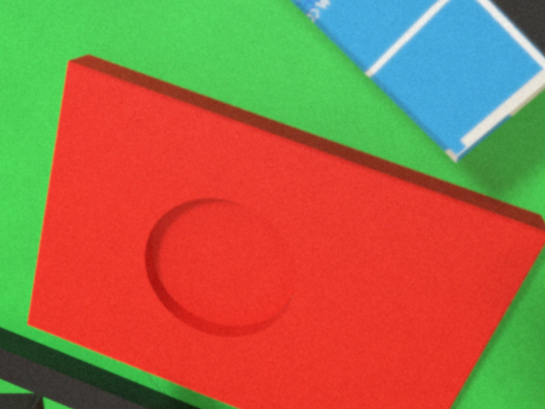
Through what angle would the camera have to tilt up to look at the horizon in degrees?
64 deg
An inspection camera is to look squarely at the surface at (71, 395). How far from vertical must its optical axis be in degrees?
0 deg
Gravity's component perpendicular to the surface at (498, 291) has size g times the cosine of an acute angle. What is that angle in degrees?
0 deg
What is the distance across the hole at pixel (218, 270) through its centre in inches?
1.2 inches
